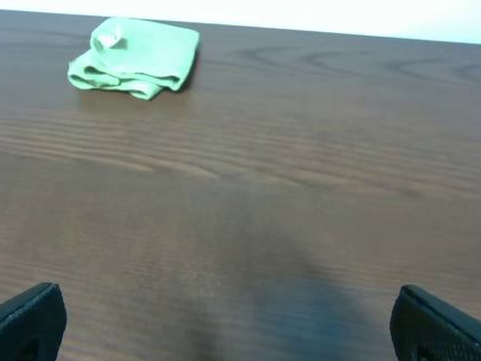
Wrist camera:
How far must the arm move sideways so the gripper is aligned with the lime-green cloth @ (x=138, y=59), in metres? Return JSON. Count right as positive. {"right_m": -0.104}
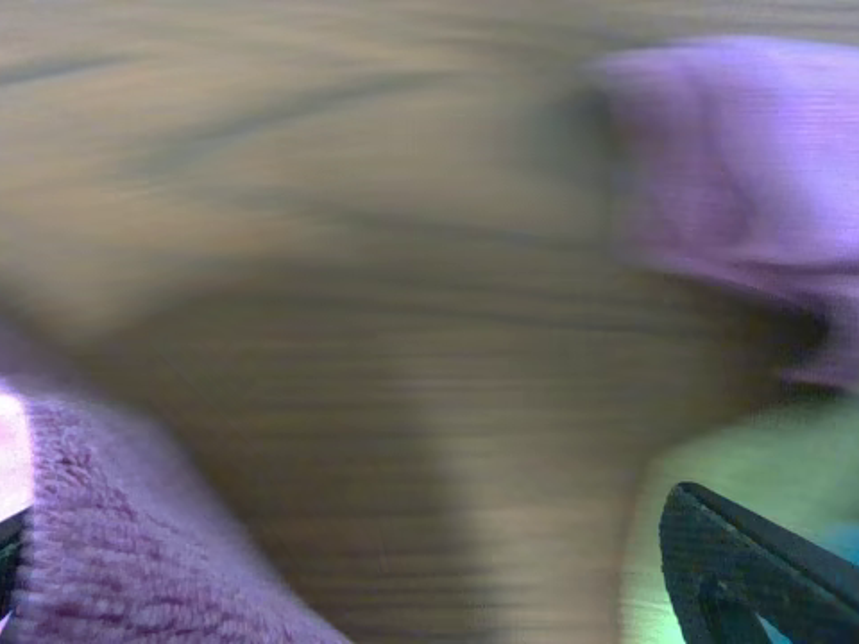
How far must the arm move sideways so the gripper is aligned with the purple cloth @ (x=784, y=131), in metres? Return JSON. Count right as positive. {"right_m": 0.125}
